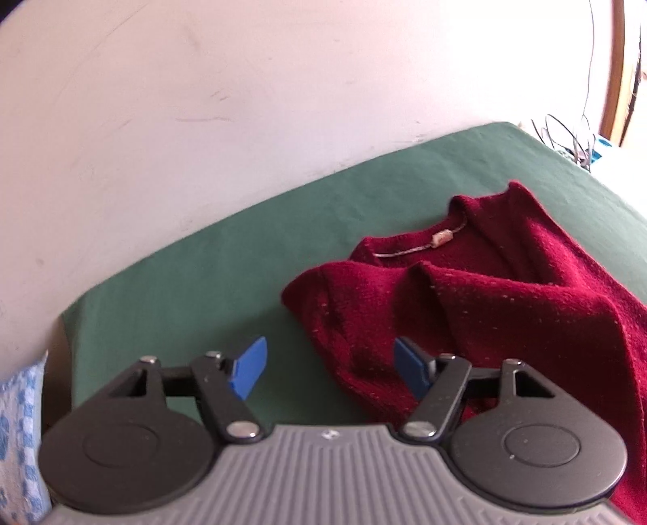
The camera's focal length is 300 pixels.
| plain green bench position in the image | 227,267 |
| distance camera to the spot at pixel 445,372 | 8.7 cm |
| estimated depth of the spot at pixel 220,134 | 30.5 cm |
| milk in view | 0 |
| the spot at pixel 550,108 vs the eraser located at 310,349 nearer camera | No eraser in this image |
